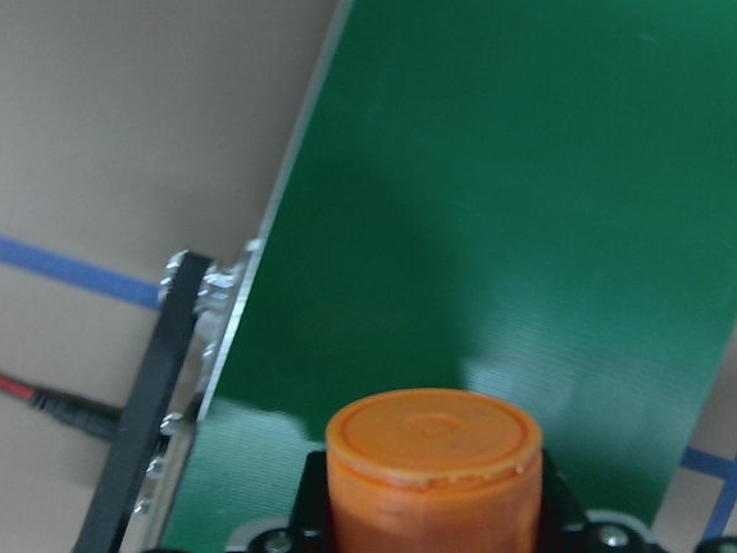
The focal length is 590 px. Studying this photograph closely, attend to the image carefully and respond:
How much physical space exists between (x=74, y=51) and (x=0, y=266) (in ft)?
0.293

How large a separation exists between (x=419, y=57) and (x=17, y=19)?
0.162 m

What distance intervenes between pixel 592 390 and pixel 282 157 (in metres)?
0.147

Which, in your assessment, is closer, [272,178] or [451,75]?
[451,75]

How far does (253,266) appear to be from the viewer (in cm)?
17.9

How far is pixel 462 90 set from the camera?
17.6cm

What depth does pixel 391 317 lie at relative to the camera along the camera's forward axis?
18.3 cm

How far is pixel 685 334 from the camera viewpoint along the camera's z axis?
18.9 centimetres

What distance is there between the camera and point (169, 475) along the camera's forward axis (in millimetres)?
185

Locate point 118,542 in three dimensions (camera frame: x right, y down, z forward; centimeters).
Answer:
(-8.2, 8.7, 19.7)

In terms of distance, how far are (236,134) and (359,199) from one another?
0.286 feet

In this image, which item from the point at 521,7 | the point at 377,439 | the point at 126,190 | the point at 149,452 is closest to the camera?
the point at 377,439

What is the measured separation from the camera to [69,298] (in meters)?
0.242

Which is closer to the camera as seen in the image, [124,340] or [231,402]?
[231,402]

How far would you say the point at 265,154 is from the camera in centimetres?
24.2

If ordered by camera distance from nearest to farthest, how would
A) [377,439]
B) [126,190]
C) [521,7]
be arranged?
[377,439]
[521,7]
[126,190]

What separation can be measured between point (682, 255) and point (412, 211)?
0.087 m

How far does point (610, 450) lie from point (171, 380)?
0.485 ft

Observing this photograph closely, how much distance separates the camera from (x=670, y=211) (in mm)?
184

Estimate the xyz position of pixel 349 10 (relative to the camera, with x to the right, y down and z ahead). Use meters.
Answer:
(-0.006, -0.077, 0.171)

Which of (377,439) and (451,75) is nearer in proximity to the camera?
(377,439)

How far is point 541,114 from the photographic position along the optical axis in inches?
7.02

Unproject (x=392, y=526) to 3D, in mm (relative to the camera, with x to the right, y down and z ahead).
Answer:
(5, 48, 113)
